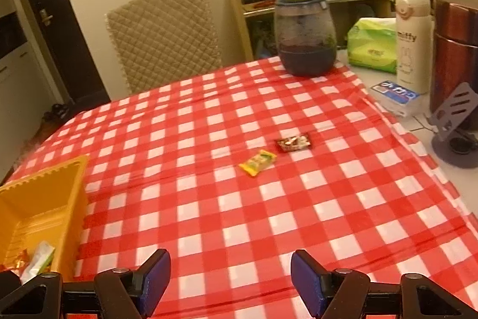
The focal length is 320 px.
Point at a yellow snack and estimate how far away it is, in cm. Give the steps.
Location: (257, 162)
Endpoints: (244, 172), (273, 153)
Size in the image = sqrt((273 - 244)^2 + (172 - 153)^2) = 35 px
Real size: about 4.9 cm
Distance from the camera = focal length * real size / size in the image = 320 * 4.9 / 35 = 44.8 cm
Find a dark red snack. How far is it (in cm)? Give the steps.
Location: (292, 143)
Endpoints: (277, 147), (310, 140)
Size in the image = sqrt((310 - 277)^2 + (147 - 140)^2) = 34 px
Real size: about 4.8 cm
Distance from the camera = focal length * real size / size in the image = 320 * 4.8 / 34 = 45.2 cm
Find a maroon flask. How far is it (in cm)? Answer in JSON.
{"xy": [465, 54], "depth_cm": 34.0}
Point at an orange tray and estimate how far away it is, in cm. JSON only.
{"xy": [73, 191], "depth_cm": 39.5}
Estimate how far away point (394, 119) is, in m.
0.453
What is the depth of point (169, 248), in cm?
37.3
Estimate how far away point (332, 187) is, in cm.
38.6
